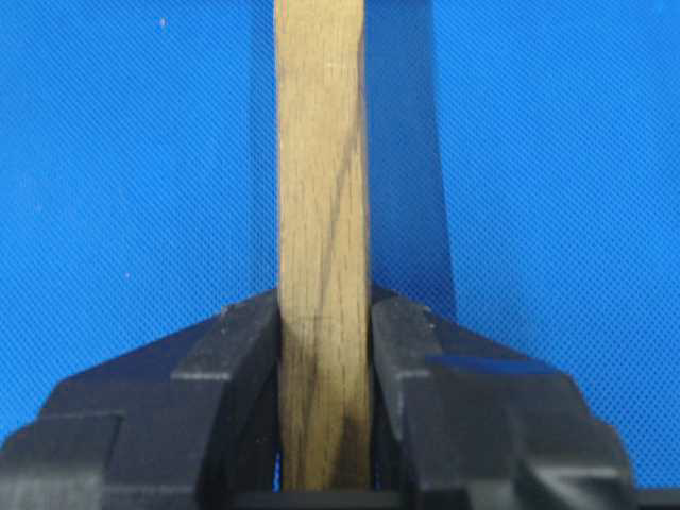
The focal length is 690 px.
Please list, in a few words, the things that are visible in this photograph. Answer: Wooden stick, black gripper fingers, blue textured surface
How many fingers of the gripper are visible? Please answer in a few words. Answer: Two fingers
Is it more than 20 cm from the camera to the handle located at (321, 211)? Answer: No.
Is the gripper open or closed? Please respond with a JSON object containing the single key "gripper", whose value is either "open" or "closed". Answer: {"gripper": "closed"}
